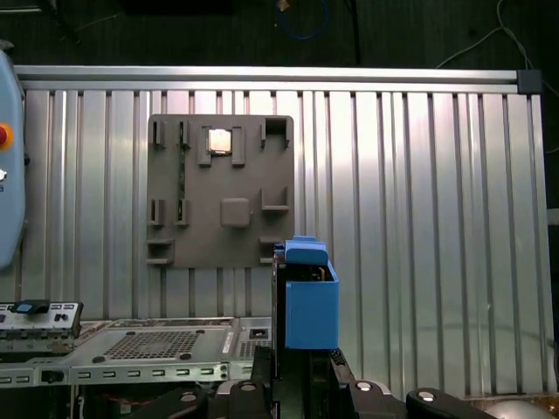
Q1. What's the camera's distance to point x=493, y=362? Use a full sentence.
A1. From the viewpoint of this photo, point x=493, y=362 is 50.2 centimeters away.

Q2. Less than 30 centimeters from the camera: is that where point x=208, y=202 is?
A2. no

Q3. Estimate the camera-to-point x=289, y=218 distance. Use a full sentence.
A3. Point x=289, y=218 is at a depth of 49.3 centimeters.

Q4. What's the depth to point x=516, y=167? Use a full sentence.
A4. Point x=516, y=167 is at a depth of 52.0 centimeters.

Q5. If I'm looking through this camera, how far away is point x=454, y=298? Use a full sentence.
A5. In camera coordinates, point x=454, y=298 has a depth of 50.3 centimeters.

